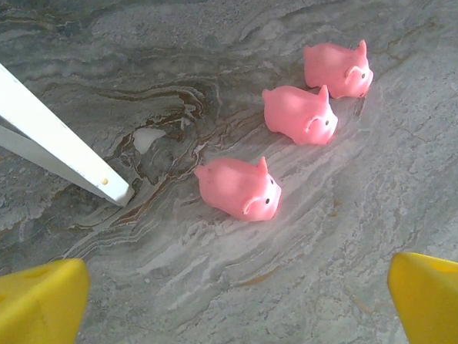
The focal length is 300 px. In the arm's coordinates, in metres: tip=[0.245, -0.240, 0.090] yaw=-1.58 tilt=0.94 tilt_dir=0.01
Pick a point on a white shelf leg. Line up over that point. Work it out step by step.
White shelf leg: at (70, 159)
Going straight down, the gripper lands at: (239, 293)
Offset right in the picture ≈ -0.068 m
Offset up in the picture ≈ 0.046 m
Picture right, in the arm's axes = (cos(yaw), sin(yaw)) = (cos(-1.58), sin(-1.58)) = (-0.009, -1.000)
Picture up, in the arm's axes = (-sin(yaw), cos(yaw)) = (1.000, -0.009)
Move = offset right × picture right + offset up × picture up = -0.068 × (-0.009, -1.000) + 0.046 × (1.000, -0.009) = (0.047, 0.068) m
Goal = tip + move = (0.245, -0.240) + (0.047, 0.068) = (0.292, -0.172) m
Length of the move = √(0.047² + 0.068²) = 0.083 m
Lined up before the move (within 0.02 m)? 0.083 ≥ 0.02, so no
